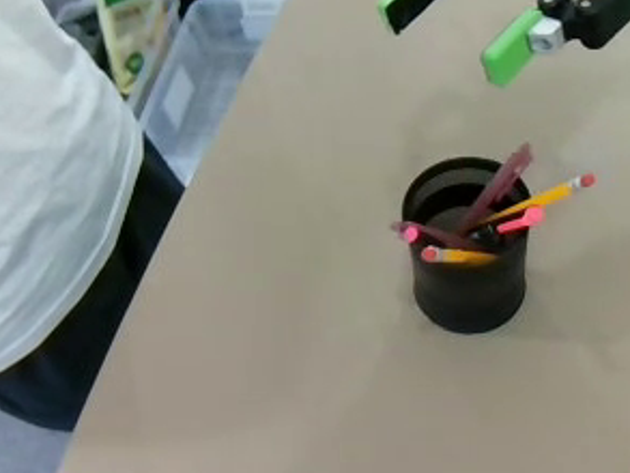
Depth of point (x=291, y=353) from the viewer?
That's 564 millimetres.
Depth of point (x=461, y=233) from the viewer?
That's 475 millimetres.
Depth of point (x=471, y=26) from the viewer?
That's 703 millimetres.
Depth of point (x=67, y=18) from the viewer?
That's 2091 millimetres.
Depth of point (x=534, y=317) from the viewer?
That's 542 millimetres.
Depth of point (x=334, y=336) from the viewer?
That's 564 millimetres.
